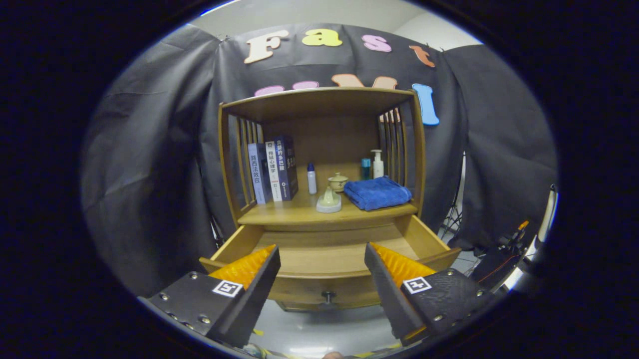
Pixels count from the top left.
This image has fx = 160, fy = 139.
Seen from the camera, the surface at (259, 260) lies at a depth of 112 mm.
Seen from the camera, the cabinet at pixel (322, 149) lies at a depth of 728 mm.
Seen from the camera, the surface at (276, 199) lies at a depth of 611 mm.
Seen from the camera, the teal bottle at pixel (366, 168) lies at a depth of 664 mm.
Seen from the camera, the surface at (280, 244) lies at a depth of 506 mm.
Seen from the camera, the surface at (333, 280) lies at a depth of 212 mm.
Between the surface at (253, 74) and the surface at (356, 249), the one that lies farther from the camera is the surface at (253, 74).
